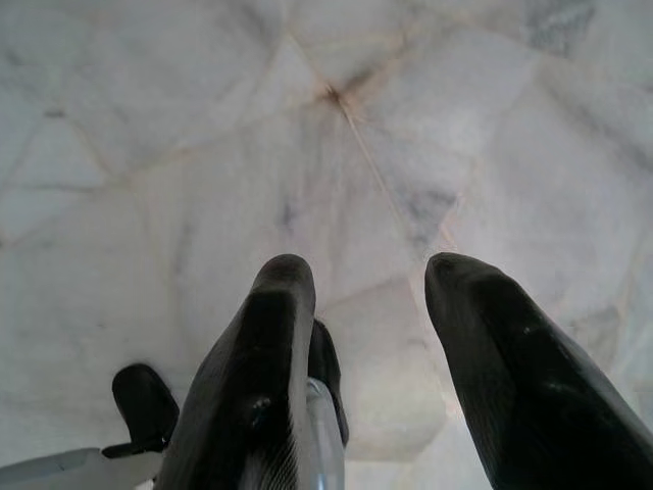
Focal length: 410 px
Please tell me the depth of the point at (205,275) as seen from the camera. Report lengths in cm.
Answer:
65.0
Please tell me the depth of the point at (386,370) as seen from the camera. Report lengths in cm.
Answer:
63.7
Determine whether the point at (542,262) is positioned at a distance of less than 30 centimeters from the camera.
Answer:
no
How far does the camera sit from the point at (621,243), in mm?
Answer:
671
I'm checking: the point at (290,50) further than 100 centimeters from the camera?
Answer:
no
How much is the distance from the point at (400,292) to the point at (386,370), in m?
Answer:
0.123
